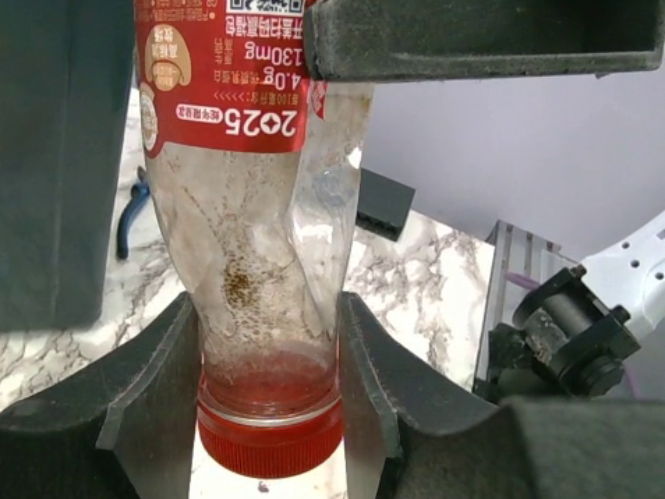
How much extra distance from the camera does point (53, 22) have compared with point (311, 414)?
13.6 centimeters.
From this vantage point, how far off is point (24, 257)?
37.0 centimeters.
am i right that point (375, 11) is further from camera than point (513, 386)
No.
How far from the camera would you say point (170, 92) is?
9.8 centimeters.
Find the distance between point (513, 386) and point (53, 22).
45.3 centimeters.
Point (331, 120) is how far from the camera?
10.5 centimeters.
